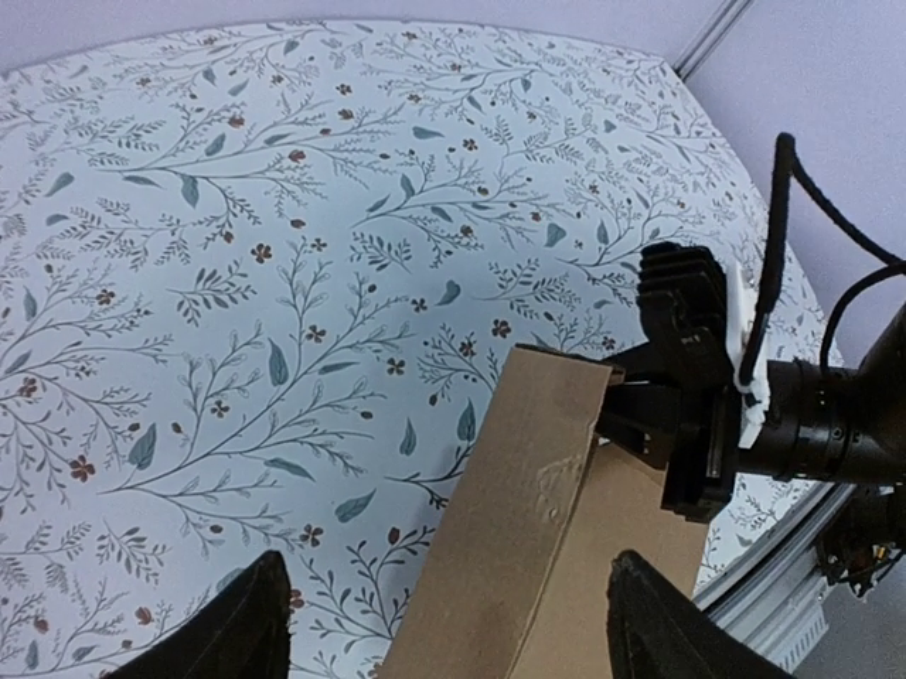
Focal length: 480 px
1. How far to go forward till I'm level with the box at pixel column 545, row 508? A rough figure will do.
Approximately 7 centimetres.
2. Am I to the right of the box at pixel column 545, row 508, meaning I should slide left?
Nope.
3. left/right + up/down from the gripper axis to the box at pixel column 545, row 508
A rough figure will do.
Right 4 centimetres and down 5 centimetres.
